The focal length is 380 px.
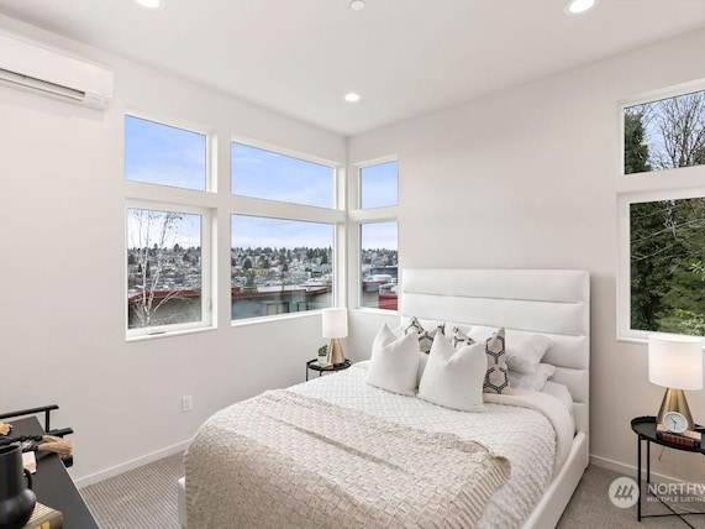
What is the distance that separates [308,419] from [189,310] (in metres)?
1.76

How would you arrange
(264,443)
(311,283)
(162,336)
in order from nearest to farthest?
1. (264,443)
2. (162,336)
3. (311,283)

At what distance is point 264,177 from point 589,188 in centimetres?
288

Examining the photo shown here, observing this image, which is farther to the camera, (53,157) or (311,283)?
(311,283)

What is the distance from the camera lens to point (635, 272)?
8.85ft

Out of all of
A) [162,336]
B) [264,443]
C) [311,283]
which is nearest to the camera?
[264,443]

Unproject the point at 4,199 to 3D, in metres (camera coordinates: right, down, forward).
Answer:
(-2.09, -0.39, 2.37)

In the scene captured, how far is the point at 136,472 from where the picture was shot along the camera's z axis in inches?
110

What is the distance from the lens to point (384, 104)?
353 centimetres

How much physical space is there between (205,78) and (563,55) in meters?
2.71

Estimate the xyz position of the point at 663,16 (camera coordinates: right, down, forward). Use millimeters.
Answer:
(1867, -1485, 2229)

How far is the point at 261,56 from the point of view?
2747mm

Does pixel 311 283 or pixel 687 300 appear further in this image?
pixel 311 283

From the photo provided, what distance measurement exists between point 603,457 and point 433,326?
4.96ft

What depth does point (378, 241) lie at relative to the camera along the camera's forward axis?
14.3 ft

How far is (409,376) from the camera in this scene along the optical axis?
8.43ft

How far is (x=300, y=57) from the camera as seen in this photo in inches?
108

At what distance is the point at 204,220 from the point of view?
135 inches

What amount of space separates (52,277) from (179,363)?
1.08 meters

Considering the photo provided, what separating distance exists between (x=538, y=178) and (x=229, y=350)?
302 cm

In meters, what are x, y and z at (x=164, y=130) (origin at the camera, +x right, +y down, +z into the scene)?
(-1.53, -1.10, 3.19)

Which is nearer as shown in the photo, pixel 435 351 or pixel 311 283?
pixel 435 351

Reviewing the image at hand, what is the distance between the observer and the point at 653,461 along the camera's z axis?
2.53 m
